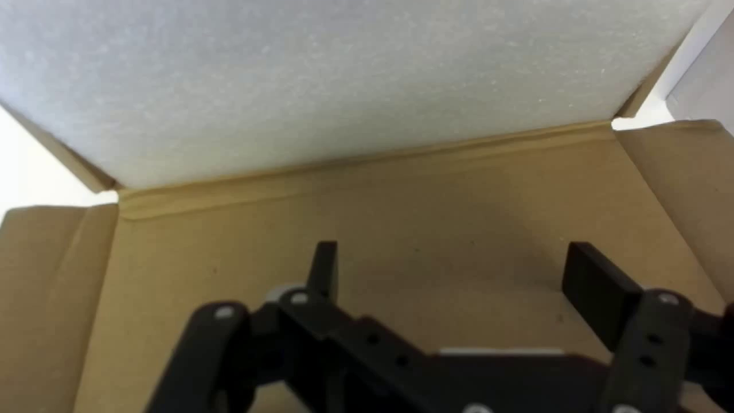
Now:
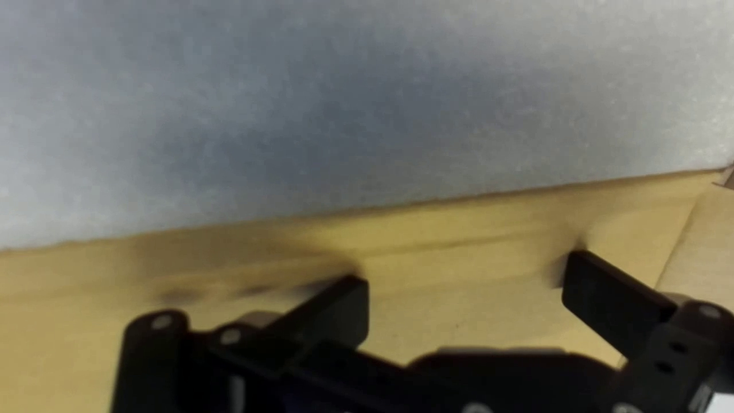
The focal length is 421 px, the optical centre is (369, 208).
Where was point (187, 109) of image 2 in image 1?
[275, 106]
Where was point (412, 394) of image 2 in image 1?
on the gripper
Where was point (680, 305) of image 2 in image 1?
on the gripper
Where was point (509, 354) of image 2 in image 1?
on the gripper
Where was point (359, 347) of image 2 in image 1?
on the gripper
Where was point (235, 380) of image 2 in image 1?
on the gripper
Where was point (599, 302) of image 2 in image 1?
on the gripper
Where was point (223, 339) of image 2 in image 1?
on the gripper
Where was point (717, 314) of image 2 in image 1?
on the gripper
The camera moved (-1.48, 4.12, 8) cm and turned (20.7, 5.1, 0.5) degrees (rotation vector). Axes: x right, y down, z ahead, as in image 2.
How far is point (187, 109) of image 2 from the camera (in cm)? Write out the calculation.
In image 1: (275, 106)
Lens distortion: small
Corrected for the turn = (275, 106) rotated by (-20.7, -5.1, -0.5) degrees = (237, 261)
Disparity in y = 261 - 109 = 152 px
Pixels from centre = 261 - 208 = 53 px
Depth = (focal length · move down - pixels from centre · move ahead) / disparity = (421 · 4.12 - 53 · 8) / 152 = (1734.52 - 424) / 152 = 1310.52 / 152 = 8.6 cm
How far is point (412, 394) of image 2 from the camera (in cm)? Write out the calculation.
In image 1: it moves with the camera, so can't triangulate
Depth by eye ≈ 7.5 cm
